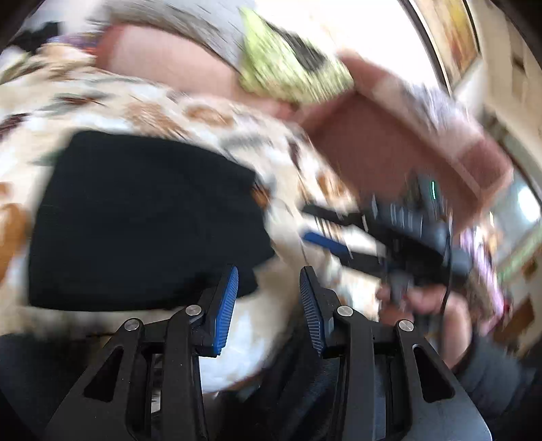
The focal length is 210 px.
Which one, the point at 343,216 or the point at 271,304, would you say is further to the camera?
the point at 271,304

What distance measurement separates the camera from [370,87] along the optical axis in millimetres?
658

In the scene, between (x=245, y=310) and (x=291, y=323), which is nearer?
(x=245, y=310)

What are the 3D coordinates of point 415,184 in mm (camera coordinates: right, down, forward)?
(155, -39, 184)

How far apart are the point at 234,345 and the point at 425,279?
180 millimetres

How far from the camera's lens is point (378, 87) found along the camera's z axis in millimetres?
632

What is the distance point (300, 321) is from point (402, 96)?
0.783 m

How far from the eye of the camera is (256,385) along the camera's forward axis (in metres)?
0.163

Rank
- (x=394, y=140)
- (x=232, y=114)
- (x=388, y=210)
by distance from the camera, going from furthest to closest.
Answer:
(x=394, y=140), (x=232, y=114), (x=388, y=210)

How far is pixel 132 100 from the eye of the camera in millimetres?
302

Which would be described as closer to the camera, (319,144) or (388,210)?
(388,210)

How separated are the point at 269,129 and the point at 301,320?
561 mm

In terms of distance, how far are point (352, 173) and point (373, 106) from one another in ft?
1.005

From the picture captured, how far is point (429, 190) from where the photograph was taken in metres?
0.166

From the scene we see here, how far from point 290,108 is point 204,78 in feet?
1.193

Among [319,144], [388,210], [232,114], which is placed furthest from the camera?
[319,144]

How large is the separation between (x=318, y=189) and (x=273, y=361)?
16.03 inches

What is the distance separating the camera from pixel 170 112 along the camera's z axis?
0.354m

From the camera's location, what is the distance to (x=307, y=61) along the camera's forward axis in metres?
0.592

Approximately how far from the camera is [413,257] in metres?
0.151

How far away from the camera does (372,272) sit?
0.216 m

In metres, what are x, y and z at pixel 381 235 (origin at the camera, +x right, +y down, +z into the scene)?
(0.093, 0.013, 0.160)

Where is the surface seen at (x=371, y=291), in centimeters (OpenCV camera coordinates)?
(18.7, 13.1, 34.2)
